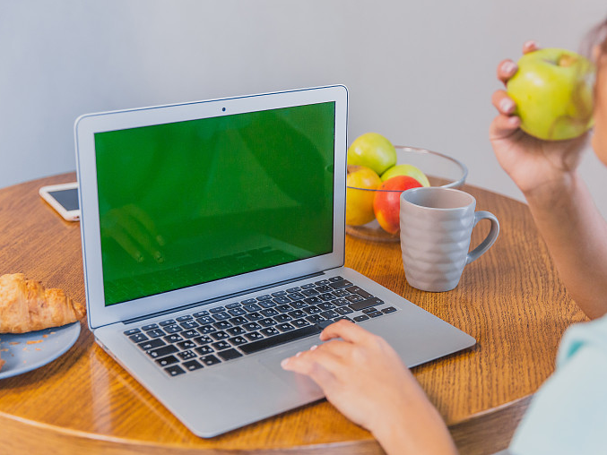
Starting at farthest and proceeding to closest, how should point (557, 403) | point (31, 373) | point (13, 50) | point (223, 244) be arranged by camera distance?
point (13, 50) > point (223, 244) > point (31, 373) > point (557, 403)

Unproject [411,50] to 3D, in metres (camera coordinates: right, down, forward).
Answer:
(0.41, -0.68, 2.56)

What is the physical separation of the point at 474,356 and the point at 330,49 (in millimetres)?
1930

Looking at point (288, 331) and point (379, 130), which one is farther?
point (379, 130)

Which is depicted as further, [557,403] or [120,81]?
[120,81]

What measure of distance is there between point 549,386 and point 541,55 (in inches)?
18.1

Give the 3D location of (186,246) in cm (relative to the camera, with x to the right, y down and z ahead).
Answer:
(-16, 3, 91)

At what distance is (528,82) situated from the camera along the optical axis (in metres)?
0.81

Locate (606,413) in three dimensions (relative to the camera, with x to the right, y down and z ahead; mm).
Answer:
(238, 146, 521)

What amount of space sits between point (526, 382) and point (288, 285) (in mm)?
361

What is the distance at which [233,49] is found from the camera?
8.31 feet

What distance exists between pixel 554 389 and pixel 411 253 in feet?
1.55

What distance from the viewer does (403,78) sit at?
102 inches

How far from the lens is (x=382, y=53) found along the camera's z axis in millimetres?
2569

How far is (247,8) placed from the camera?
2486mm

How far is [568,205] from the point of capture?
3.10 ft

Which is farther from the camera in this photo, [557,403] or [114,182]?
[114,182]

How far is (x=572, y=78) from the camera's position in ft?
2.56

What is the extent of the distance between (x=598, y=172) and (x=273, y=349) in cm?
211

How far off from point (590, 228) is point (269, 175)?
18.4 inches

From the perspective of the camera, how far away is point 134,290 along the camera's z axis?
87 centimetres

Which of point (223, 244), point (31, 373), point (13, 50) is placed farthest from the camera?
point (13, 50)

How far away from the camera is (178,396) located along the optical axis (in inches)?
27.8
